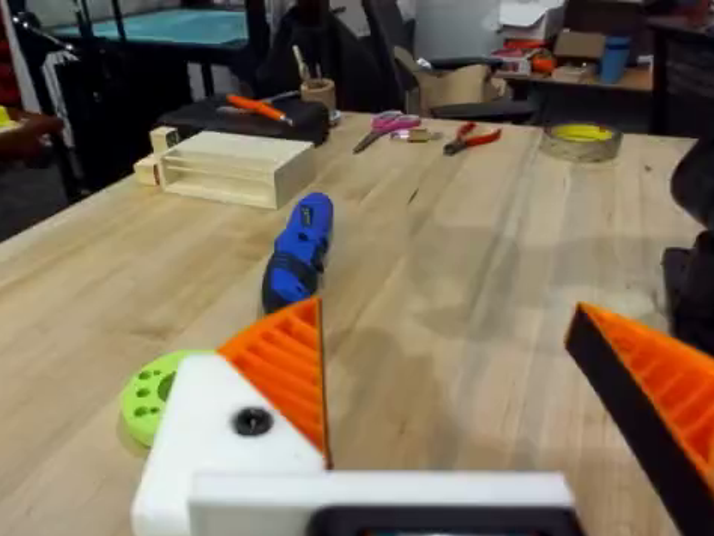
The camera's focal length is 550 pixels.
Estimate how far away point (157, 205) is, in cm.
72.6
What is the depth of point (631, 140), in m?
0.831
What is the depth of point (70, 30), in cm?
230.2
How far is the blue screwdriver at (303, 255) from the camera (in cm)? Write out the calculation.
Actual span ≈ 5.1 cm
Endpoints: (273, 246), (324, 262)
Span in pixels = sqrt((324 - 273)^2 + (262 - 246)^2) = 53 px
Depth = focal length * actual span / span in pixels = 550 * 5.1 / 53 = 52.9 cm
